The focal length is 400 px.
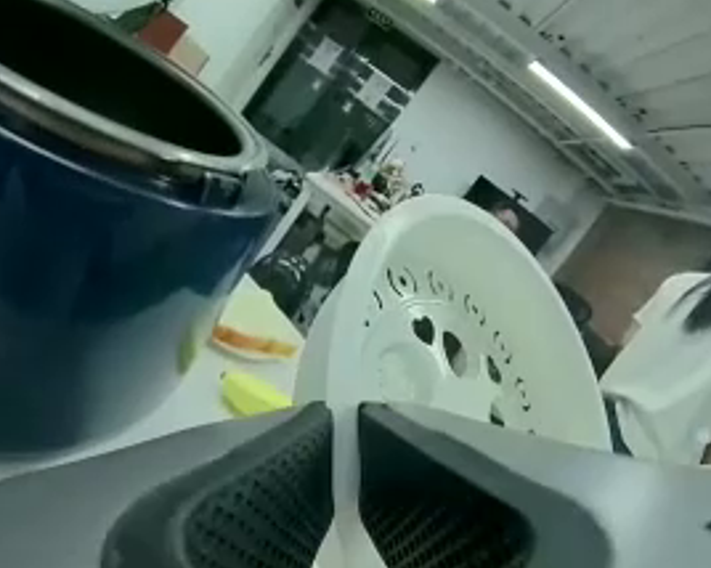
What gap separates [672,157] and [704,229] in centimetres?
78.5

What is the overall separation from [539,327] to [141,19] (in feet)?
8.991

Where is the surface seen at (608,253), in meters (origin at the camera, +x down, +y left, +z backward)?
(-0.278, -3.036, -4.397)

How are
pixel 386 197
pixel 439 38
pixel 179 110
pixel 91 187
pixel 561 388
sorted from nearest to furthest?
1. pixel 91 187
2. pixel 561 388
3. pixel 179 110
4. pixel 386 197
5. pixel 439 38

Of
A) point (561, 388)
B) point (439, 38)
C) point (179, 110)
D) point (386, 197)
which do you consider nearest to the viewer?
point (561, 388)

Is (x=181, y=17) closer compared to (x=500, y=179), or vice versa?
(x=181, y=17)

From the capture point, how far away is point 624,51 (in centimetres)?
248.0

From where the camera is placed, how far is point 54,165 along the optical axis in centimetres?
10.1

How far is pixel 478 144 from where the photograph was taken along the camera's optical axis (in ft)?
15.229

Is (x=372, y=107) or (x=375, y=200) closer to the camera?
(x=375, y=200)

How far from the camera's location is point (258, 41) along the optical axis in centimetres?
400.9

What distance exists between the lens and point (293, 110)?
487.5cm

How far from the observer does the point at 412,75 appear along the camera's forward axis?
4.541 m

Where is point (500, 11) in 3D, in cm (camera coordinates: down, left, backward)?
(-243.6, -136.1, -302.6)

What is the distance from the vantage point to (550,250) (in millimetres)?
4989

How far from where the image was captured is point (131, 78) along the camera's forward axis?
260 mm

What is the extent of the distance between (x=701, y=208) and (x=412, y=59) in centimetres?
370.3

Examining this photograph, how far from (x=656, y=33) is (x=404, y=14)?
2934 mm

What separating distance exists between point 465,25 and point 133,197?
4.627 meters

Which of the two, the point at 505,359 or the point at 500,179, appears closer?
the point at 505,359

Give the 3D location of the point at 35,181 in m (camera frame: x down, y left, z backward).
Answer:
(-0.028, 0.098, -0.100)

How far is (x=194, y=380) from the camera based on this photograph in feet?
1.225

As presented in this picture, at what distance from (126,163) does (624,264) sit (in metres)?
5.013
